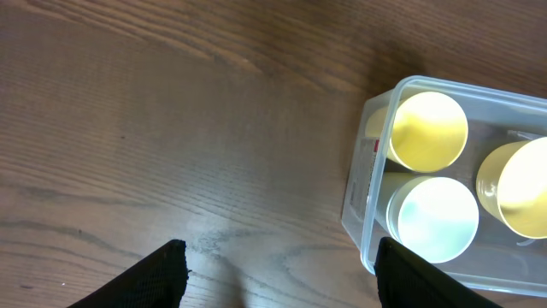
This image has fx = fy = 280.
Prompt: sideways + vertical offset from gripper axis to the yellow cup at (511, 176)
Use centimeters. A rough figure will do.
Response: 28 right; 10 down

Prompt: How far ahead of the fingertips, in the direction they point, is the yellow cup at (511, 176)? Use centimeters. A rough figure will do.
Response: 21

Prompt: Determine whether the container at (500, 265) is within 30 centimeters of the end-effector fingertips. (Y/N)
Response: N

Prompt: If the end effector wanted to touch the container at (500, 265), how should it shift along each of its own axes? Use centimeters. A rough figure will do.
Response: 31 right; 23 down; 20 forward

